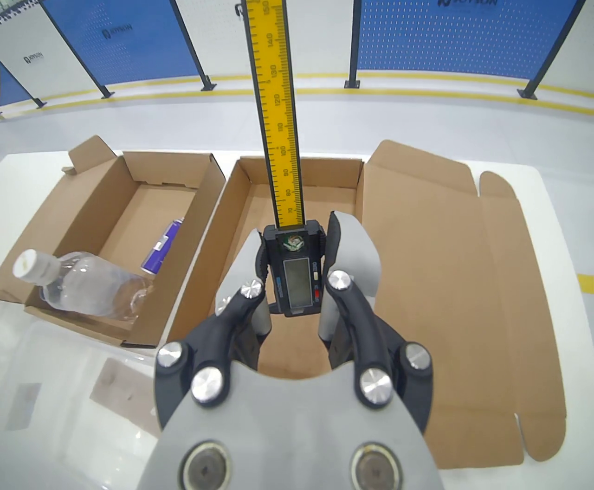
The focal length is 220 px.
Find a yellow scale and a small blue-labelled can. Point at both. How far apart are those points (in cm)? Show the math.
Yellow scale: at (267, 31), depth ≈ 8.2 cm
Small blue-labelled can: at (151, 264), depth ≈ 32.8 cm
Difference in the image plane ≈ 24.0 cm
Depth difference = 32.8 − 8.2 = 24.6 cm
Total distance = √(difference in the image plane² + depth difference²) = √(24.0² + 24.6²) = 34.4 cm
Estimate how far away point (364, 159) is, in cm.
35.0
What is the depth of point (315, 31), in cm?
171.1
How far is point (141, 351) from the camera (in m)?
0.294
